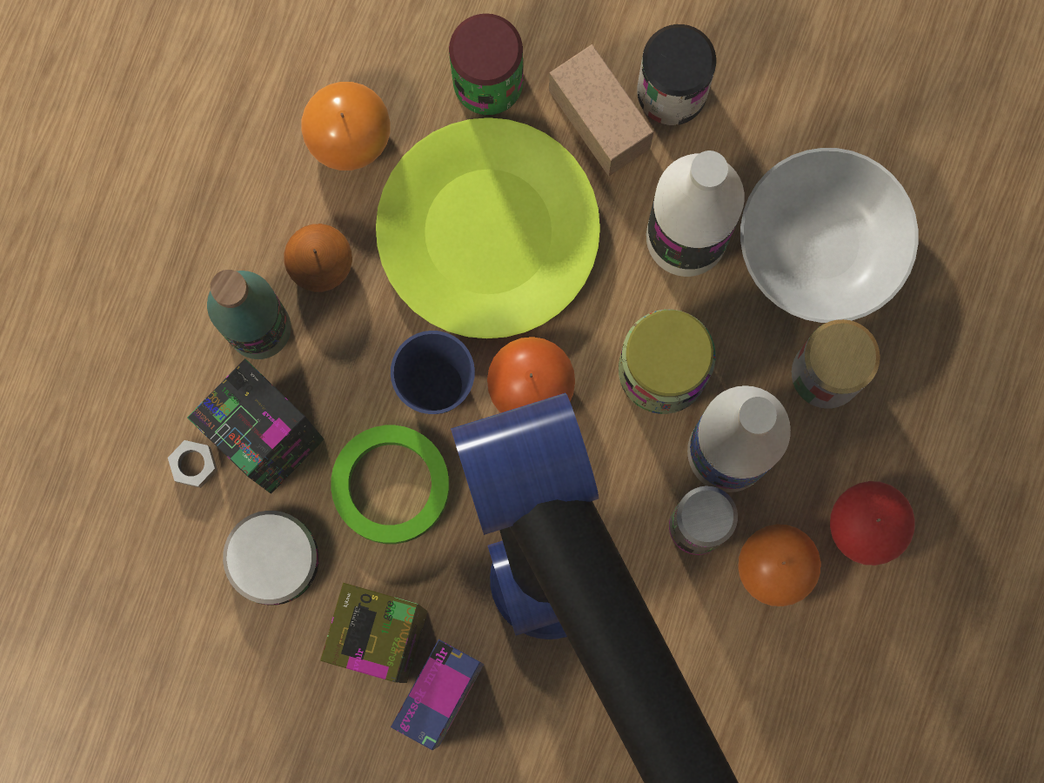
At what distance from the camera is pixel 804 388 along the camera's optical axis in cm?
223.2

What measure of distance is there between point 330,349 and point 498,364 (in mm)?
171

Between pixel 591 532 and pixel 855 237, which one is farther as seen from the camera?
pixel 855 237

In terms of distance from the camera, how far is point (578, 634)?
5.969ft

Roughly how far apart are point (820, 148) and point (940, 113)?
136mm

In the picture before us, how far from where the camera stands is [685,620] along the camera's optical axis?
225.8 centimetres

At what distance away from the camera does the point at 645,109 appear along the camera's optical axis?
229.9 centimetres

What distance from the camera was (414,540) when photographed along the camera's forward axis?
226.8 cm

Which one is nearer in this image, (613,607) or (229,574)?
(613,607)

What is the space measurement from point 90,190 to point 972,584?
2.937 feet

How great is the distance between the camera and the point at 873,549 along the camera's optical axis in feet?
7.225

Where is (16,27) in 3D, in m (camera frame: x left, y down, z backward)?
(0.477, -0.343, -2.328)

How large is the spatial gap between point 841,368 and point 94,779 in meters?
0.770

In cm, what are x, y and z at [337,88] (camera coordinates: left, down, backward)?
(16.8, -27.7, -225.2)

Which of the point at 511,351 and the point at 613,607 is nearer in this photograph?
the point at 613,607

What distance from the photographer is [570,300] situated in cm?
226.9

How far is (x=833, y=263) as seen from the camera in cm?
229.3
